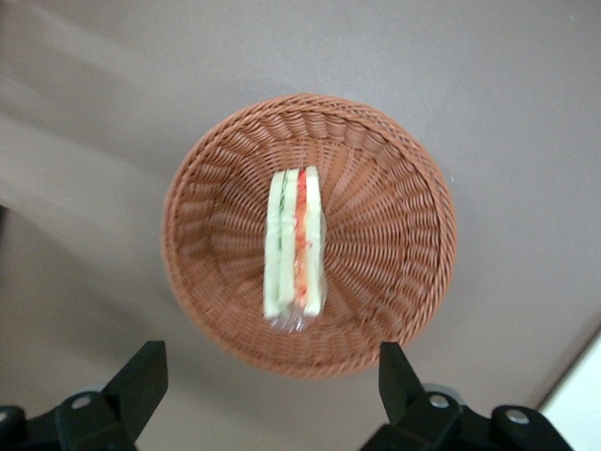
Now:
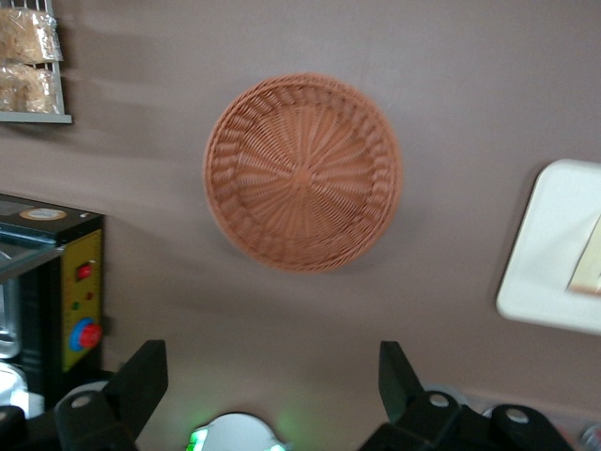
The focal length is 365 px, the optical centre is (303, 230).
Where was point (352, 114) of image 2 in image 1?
[404, 178]
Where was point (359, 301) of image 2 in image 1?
[332, 412]
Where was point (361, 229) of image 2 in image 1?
[367, 335]
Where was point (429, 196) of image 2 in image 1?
[464, 309]
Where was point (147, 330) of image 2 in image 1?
[30, 377]
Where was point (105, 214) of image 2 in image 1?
[8, 208]
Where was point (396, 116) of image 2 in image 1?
[456, 196]
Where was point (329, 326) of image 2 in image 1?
[283, 433]
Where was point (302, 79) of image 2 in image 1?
[352, 112]
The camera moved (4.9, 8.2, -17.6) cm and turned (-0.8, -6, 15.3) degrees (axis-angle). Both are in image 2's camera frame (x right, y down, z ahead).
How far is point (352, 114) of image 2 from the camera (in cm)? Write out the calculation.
In image 1: (404, 178)
Lens distortion: small
Corrected for the turn = (404, 178) rotated by (0.8, 6, -15.3) degrees = (427, 140)
Shift in x = 427 − 352 = 75 px
Pixels from centre = 427 − 303 = 124 px
Depth = (focal length × move right − pixels from centre × move ahead) ÷ shift = (365 × 4.9 − 124 × (-17.6)) ÷ 75 = (1788.5 − (-2182.4)) ÷ 75 = 3970.9 ÷ 75 = 52.9 cm
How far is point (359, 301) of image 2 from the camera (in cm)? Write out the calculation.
In image 1: (332, 412)
Lens distortion: small
Corrected for the turn = (332, 412) rotated by (0.8, 6, -15.3) degrees = (418, 390)
Shift in y = 390 − 301 = 89 px
Pixels from centre = 390 − 230 = 160 px
Depth = (focal length × move down − pixels from centre × move ahead) ÷ shift = (365 × 8.2 − 160 × (-17.6)) ÷ 89 = (2993 − (-2816)) ÷ 89 = 5809 ÷ 89 = 65.3 cm
